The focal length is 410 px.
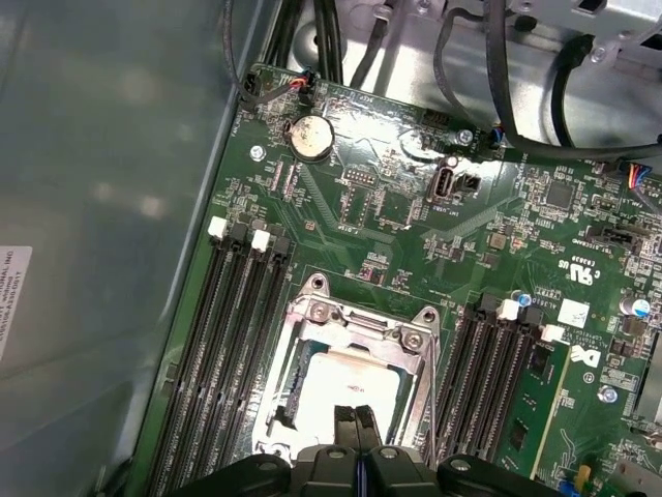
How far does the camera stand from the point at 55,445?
137 millimetres

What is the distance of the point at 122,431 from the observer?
7.61 inches

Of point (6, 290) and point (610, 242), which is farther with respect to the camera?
point (610, 242)

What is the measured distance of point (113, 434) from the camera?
0.601 ft

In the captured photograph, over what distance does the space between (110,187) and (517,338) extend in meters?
0.178

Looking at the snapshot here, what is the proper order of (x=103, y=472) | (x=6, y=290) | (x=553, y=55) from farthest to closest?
1. (x=553, y=55)
2. (x=103, y=472)
3. (x=6, y=290)

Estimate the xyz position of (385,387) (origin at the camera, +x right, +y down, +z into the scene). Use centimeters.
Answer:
(2.5, 6.2, 18.8)

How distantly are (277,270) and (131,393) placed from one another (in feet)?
0.290

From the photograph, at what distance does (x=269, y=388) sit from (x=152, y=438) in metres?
0.063

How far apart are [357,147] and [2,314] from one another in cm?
15.2

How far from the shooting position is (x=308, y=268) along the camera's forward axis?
0.199 meters

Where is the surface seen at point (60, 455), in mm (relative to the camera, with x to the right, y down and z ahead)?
(-95, 71, 142)

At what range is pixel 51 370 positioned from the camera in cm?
12.1

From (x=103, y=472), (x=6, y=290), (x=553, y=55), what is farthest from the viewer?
(x=553, y=55)

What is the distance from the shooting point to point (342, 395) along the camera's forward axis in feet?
0.619

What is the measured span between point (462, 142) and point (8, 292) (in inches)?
7.25

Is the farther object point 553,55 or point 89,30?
point 553,55

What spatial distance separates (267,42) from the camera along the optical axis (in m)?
0.215

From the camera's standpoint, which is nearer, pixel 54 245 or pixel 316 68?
pixel 54 245

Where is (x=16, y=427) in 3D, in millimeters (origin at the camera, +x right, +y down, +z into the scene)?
(-88, 49, 113)

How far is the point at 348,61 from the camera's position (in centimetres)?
21.6

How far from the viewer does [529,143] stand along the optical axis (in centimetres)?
18.5

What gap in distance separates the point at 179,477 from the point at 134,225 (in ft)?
0.428
